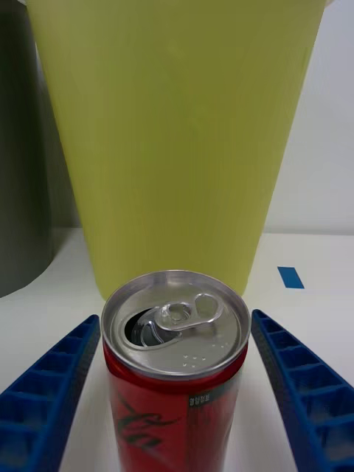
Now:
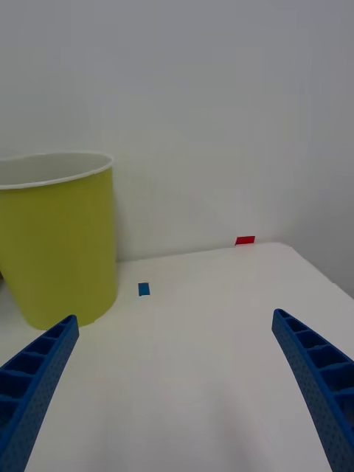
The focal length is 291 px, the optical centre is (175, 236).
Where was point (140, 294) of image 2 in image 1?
[286, 285]
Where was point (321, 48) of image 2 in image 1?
out of view
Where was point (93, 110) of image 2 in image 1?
out of view
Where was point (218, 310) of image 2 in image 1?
out of view
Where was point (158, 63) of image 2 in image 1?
out of view
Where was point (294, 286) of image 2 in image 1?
out of view
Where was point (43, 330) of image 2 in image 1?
[130, 316]
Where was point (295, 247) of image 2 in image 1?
out of view
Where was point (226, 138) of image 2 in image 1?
out of view
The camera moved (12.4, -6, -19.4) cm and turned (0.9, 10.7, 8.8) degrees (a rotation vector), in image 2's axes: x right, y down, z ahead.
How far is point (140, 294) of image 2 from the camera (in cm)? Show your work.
In image 1: (286, 285)
Lens distortion: small
Without the rotation = (286, 285) rotated by (-0.9, -10.7, -8.8) degrees = (234, 274)
Disparity in x = 234 - 140 = 94 px
Pixels from centre = 234 - 175 = 59 px
Depth = (focal length × move right - pixels from centre × move ahead) / disparity = (291 × 12.4 - 59 × (-19.4)) / 94 = (3608.4 - (-1144.6)) / 94 = 4753 / 94 = 50.6 cm
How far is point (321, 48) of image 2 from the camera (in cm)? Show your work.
In image 1: out of view, so can't triangulate
Depth by eye ≈ 48.4 cm
